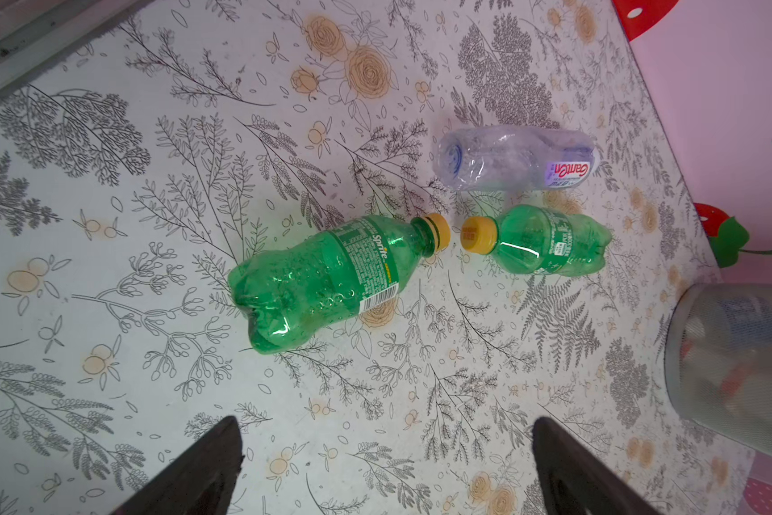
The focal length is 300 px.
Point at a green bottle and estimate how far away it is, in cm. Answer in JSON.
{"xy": [307, 286], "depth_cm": 18.1}
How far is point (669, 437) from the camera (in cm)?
47.8
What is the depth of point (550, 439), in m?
0.083
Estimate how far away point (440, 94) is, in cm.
28.3
